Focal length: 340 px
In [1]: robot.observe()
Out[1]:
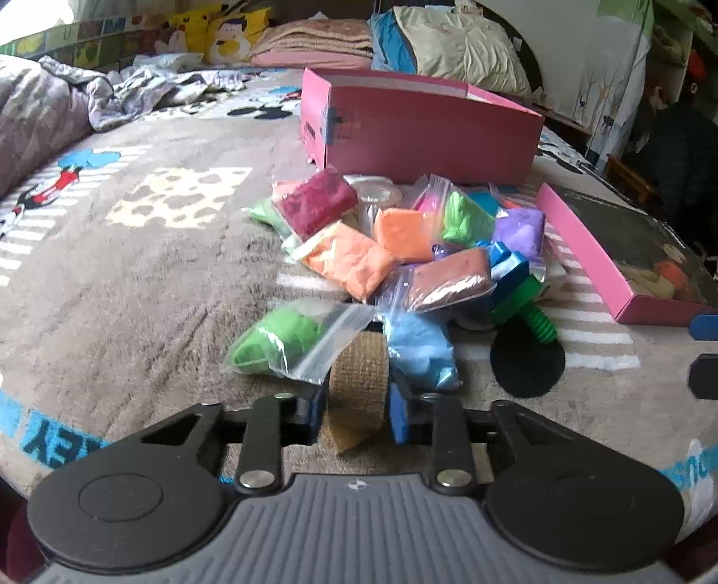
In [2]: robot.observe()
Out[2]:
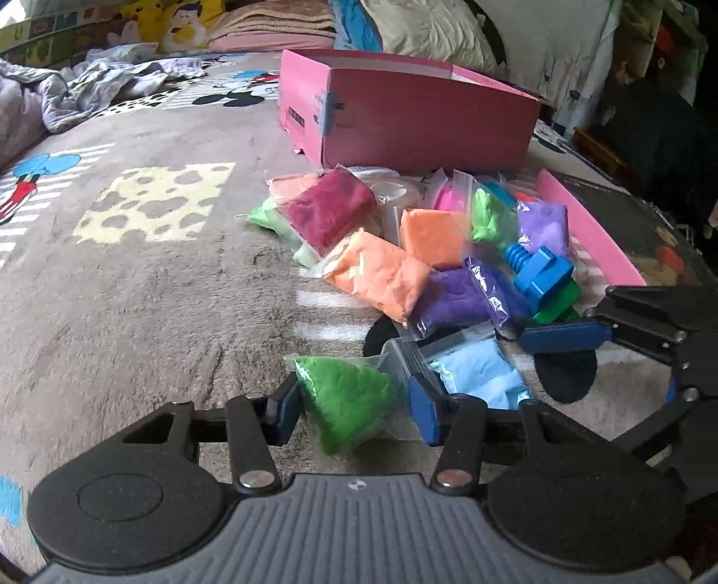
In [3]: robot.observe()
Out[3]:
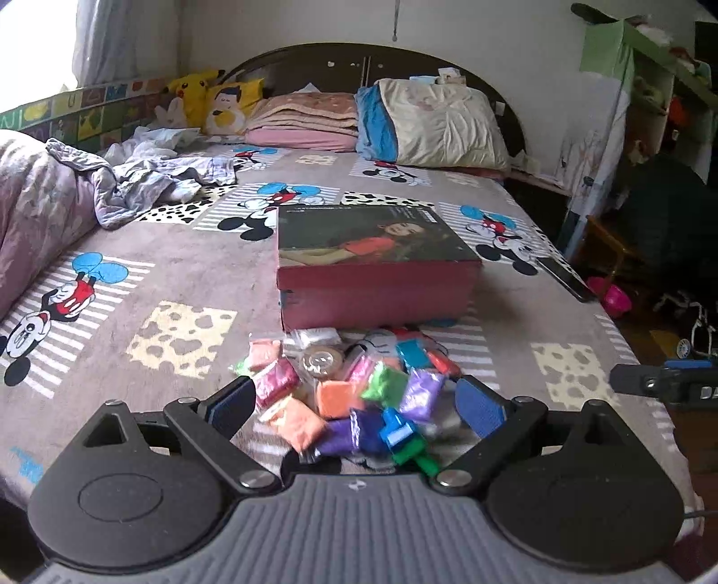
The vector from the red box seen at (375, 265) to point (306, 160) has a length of 37.8 in.
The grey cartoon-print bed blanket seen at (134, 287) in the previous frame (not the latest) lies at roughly 7.5 in from the camera.
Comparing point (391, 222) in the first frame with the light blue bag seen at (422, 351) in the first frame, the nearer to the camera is the light blue bag seen at (422, 351) in the first frame.
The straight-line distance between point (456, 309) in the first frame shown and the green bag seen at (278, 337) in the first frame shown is 4.5 in.
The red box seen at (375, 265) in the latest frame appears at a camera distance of 16.8 in.
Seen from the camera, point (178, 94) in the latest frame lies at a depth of 58.8 in.
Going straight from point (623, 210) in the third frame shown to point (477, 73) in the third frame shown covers 46.2 in.
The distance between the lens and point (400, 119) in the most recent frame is 50.9 in.
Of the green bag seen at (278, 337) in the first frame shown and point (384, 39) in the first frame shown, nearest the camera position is the green bag seen at (278, 337) in the first frame shown.
